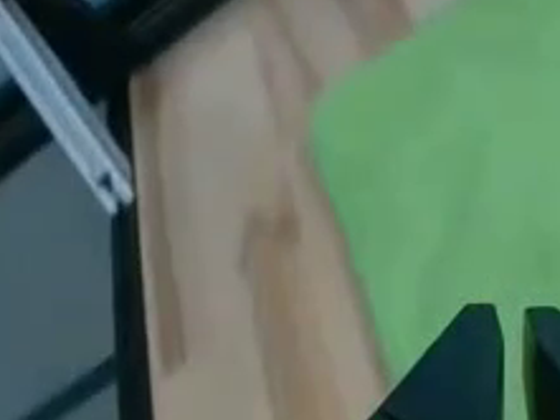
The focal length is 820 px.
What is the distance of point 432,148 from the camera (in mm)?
363

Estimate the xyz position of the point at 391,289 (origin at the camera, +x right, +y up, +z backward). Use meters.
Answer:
(0.046, -0.033, -0.339)

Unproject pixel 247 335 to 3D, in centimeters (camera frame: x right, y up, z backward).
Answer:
(-1.3, -5.6, -38.1)

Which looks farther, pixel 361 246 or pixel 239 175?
pixel 239 175

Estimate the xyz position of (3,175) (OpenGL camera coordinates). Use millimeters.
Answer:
(-185, 24, -618)

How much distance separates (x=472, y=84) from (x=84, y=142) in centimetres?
24.1

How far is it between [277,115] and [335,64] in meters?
0.041

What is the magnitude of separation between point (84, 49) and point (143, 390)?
24.0 centimetres

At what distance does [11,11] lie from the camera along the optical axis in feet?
1.680

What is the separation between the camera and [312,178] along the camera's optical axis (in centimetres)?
40.5

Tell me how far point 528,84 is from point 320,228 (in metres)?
0.114

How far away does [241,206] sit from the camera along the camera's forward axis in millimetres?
431

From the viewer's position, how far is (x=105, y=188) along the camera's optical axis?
0.508m

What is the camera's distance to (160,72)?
21.86 inches

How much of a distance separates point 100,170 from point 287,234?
0.502 ft

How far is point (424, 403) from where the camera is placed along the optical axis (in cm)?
7.5

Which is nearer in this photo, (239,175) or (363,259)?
(363,259)

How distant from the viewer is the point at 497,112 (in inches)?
13.64

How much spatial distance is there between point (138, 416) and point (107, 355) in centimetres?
7.2

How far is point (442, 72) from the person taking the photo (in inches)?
15.02
